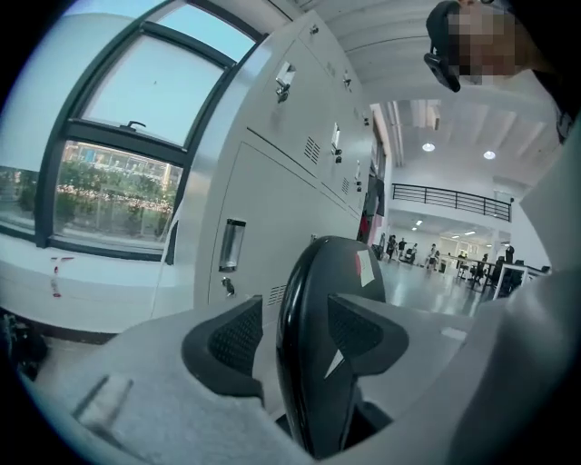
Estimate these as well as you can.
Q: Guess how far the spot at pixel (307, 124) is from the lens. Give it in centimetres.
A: about 32.8 cm
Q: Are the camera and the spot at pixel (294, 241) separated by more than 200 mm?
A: yes
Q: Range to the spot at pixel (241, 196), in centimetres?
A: about 24.2 cm
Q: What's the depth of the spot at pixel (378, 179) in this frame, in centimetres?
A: about 152.2 cm
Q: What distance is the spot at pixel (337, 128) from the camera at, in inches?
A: about 17.7 in
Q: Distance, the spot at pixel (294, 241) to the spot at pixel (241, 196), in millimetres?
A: about 196 mm
